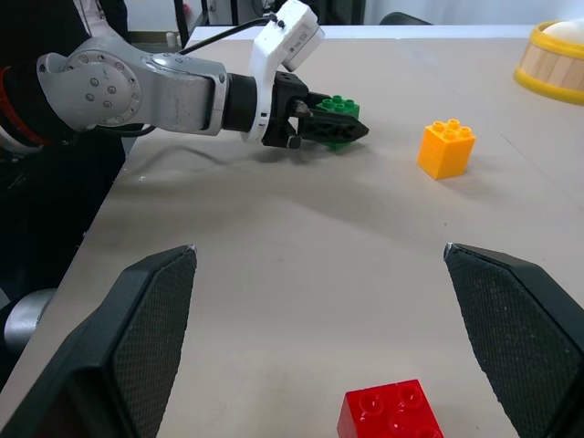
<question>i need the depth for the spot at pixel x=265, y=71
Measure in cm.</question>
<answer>30.1</answer>
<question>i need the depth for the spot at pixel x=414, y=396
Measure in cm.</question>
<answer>15.2</answer>
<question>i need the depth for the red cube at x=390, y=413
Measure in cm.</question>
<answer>14.6</answer>
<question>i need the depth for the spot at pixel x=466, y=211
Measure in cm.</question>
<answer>30.3</answer>
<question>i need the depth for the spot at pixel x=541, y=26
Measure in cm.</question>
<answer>53.0</answer>
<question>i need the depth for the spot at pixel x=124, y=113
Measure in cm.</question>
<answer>27.9</answer>
